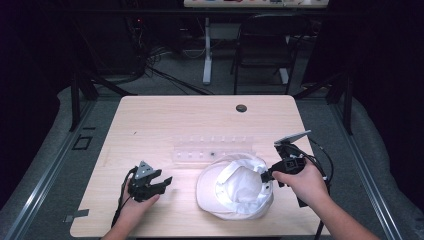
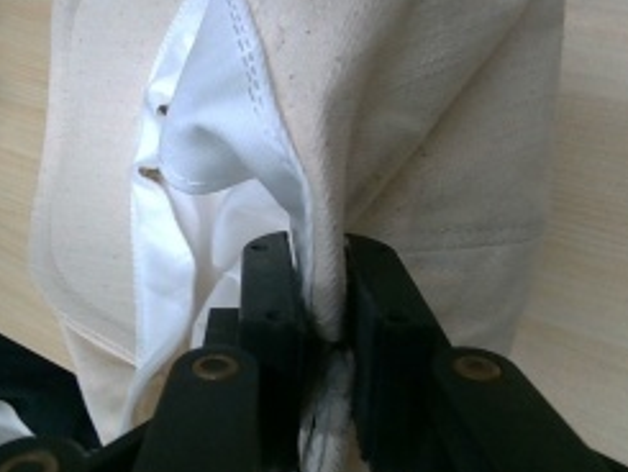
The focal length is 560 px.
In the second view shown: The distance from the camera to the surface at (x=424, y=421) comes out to 0.08 meters.
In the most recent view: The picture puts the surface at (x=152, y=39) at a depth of 0.26 meters.
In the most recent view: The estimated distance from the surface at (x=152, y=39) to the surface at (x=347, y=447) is 0.23 meters.
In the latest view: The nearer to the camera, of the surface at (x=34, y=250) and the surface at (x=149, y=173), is the surface at (x=149, y=173).
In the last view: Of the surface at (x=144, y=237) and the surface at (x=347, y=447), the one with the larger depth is the surface at (x=144, y=237).
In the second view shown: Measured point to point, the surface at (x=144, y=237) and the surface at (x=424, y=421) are 0.19 meters apart.
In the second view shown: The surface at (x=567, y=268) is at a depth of 0.21 meters.
